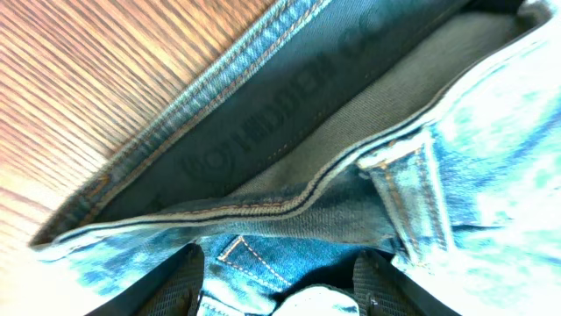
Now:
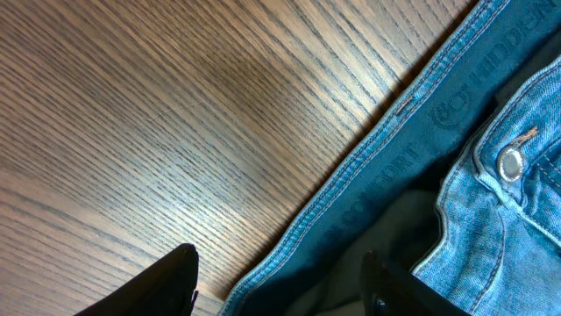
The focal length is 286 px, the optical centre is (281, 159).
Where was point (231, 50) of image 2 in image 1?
out of view
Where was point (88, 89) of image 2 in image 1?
[63, 44]
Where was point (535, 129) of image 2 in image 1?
out of view
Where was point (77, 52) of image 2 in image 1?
out of view
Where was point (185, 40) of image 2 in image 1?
out of view
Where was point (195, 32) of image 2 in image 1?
out of view
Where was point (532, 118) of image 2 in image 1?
out of view
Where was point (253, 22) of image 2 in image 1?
out of view
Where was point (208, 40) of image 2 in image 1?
out of view
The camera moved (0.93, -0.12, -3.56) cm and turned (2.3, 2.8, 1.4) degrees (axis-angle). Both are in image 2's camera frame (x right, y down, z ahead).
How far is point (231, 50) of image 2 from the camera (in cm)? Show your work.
In image 1: out of view, so can't triangulate
Depth by eye ≈ 12.3 cm
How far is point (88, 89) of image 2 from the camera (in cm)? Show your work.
In image 1: (63, 44)
Lens distortion: small
Corrected for the turn = (63, 44) rotated by (-2.3, -2.8, -1.4) degrees = (41, 58)
Shift in x = 41 − 88 = -47 px
Pixels from centre = 41 − 281 = -240 px
Depth = (focal length × move right − pixels from centre × move ahead) / shift = (286 × 0.93 − (-240) × (-3.56)) / (-47) = (265.98 − 854.4) / (-47) = -588.42 / (-47) = 12.5 cm
